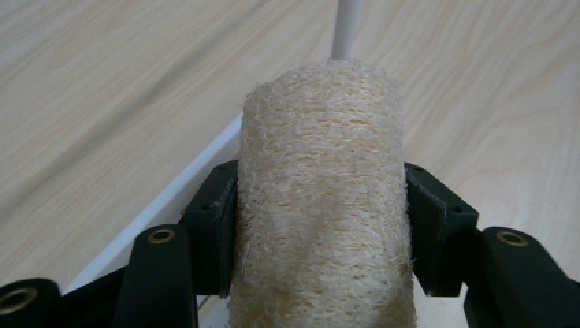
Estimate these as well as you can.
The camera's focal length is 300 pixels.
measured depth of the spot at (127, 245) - 12 cm.
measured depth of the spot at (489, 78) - 18 cm.
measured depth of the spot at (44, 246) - 14 cm.
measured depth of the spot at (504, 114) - 17 cm.
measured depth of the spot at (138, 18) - 20 cm.
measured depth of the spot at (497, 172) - 15 cm.
